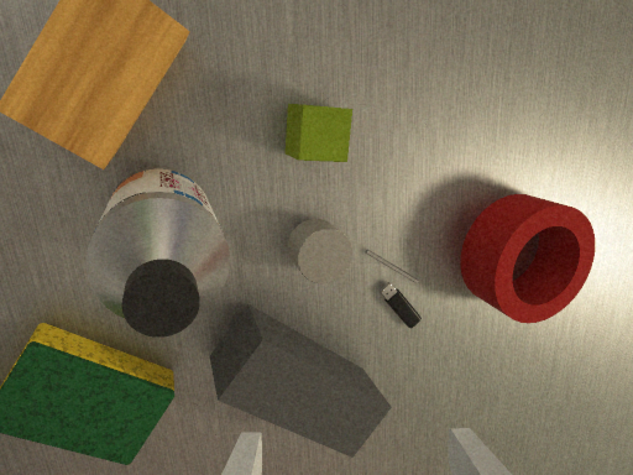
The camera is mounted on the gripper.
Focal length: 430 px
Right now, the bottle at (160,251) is 12.5 centimetres from the gripper tips.
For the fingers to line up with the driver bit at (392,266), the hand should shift 6.4 centimetres right.
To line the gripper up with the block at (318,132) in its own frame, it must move 9.8 centimetres up.
